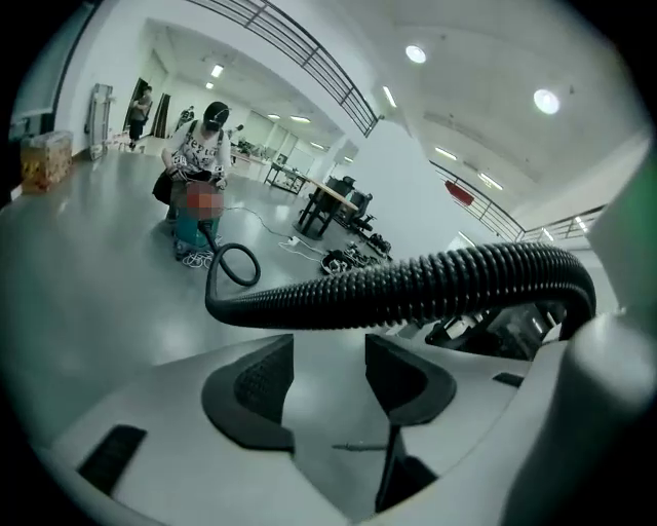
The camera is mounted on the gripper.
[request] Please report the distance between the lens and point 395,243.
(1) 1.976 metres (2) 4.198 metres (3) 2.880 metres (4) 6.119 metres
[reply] 2
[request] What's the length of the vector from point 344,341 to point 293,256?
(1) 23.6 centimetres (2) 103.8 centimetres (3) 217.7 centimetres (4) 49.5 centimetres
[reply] 2
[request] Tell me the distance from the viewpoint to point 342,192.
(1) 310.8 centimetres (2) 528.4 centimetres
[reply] 1
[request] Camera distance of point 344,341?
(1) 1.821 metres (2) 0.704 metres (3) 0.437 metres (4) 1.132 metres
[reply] 4
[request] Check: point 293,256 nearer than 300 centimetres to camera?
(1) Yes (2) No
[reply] 1
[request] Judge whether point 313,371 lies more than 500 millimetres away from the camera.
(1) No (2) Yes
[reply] 2
